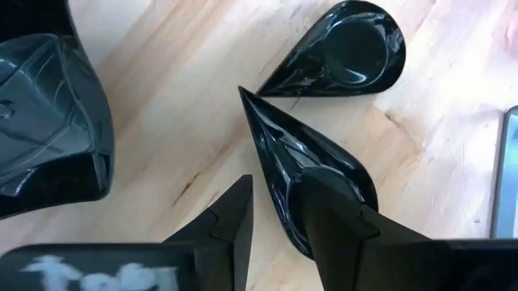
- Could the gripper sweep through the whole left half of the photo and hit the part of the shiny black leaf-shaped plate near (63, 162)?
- Yes
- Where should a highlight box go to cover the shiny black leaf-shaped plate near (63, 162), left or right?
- Left
